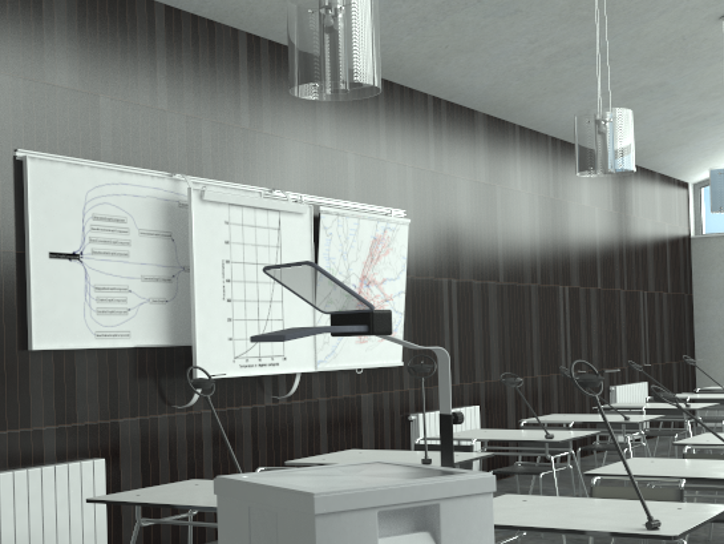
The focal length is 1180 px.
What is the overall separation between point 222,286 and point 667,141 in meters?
7.83

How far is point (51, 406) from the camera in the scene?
19.6 ft

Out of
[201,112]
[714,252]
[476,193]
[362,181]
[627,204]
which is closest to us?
[201,112]

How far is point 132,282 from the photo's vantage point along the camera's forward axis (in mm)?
6473

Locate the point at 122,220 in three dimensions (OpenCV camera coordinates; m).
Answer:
(-1.30, -0.28, 6.45)

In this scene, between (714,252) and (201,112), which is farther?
(714,252)

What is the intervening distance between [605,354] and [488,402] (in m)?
2.93

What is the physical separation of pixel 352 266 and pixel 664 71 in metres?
4.18

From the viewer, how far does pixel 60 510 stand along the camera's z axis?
5.88m

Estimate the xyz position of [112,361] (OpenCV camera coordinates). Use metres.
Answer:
(-1.34, 0.48, 6.36)

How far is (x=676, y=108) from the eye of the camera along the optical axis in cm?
1202

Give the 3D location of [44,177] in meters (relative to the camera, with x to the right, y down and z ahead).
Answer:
(-1.60, -0.47, 6.00)

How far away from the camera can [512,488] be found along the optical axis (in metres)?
9.72

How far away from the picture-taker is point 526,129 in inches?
443

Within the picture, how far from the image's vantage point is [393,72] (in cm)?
897

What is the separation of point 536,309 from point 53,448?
20.1 ft

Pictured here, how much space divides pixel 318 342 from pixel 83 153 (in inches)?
88.9

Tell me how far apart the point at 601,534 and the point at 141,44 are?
423cm

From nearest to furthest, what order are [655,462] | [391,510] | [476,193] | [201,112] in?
[391,510] → [655,462] → [201,112] → [476,193]

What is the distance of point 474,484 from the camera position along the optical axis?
9.86 ft

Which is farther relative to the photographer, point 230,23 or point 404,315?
point 404,315

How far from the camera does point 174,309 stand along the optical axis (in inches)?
266

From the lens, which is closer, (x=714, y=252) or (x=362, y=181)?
(x=362, y=181)
